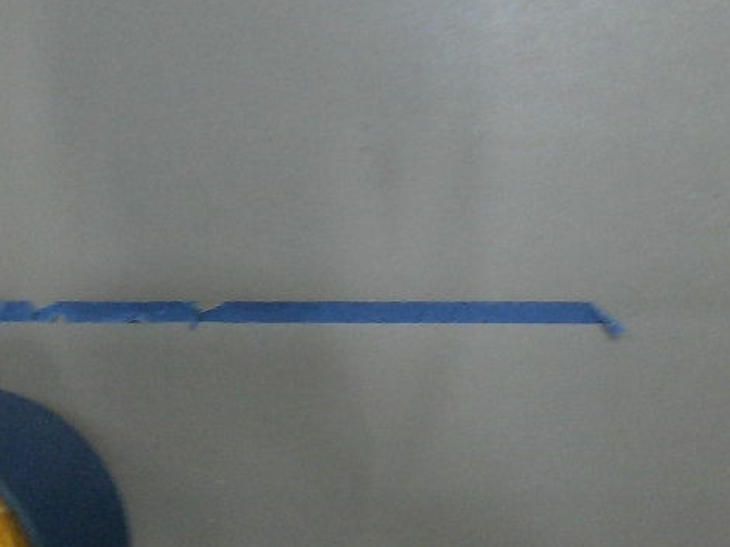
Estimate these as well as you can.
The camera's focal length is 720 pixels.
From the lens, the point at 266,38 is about 336 millimetres away.
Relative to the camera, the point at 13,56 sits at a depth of 342 millimetres.
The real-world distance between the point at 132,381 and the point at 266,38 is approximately 174 millimetres.
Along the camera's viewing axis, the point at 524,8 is 329 millimetres out.
